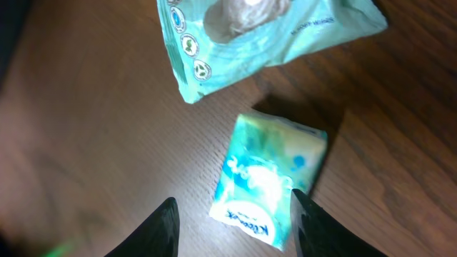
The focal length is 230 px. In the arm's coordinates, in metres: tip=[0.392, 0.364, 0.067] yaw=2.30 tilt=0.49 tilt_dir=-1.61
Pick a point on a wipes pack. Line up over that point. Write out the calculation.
Wipes pack: pixel (276, 149)
Going straight down, the gripper lands at: (252, 181)
Offset right in the picture: about 0.013 m
Offset up in the picture: about 0.019 m
Picture right, in the arm's axes = (cos(yaw), sin(yaw)) = (cos(2.30), sin(2.30)) = (-0.666, 0.746)
Picture up, in the arm's axes = (-sin(yaw), cos(yaw)) = (-0.746, -0.666)
Move = offset right * picture right + offset up * picture up = 0.013 * (-0.666, 0.746) + 0.019 * (-0.746, -0.666) = (-0.023, -0.003) m
Goal = tip + move = (0.392, 0.364) + (-0.023, -0.003) = (0.369, 0.361) m
Length of the move = sqrt((-0.023)^2 + (-0.003)^2) = 0.023 m
Lined up to begin with (within 0.02 m)? 0.023 >= 0.02, so no
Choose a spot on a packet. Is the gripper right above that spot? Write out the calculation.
Packet: pixel (230, 38)
Going straight down, the gripper lands at: (252, 181)
Offset right in the picture: about -0.010 m
Offset up in the picture: about 0.079 m
Picture right, in the arm's axes = (cos(yaw), sin(yaw)) = (cos(2.30), sin(2.30)) = (-0.666, 0.746)
Picture up, in the arm's axes = (-sin(yaw), cos(yaw)) = (-0.746, -0.666)
Move = offset right * picture right + offset up * picture up = -0.010 * (-0.666, 0.746) + 0.079 * (-0.746, -0.666) = (-0.052, -0.060) m
Goal = tip + move = (0.392, 0.364) + (-0.052, -0.060) = (0.340, 0.304) m
Length of the move = sqrt((-0.052)^2 + (-0.060)^2) = 0.079 m
Lined up (within 0.02 m)? 0.079 >= 0.02, so no
